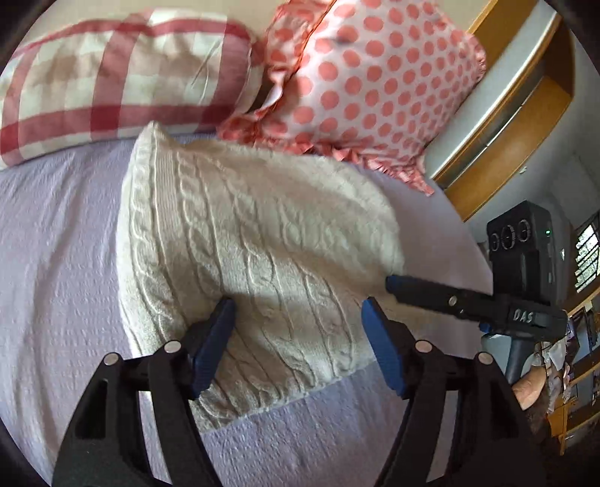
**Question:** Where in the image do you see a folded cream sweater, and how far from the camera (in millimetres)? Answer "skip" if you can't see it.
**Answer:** (259, 255), 129 mm

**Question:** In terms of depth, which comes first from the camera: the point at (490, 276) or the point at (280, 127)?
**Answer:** The point at (280, 127)

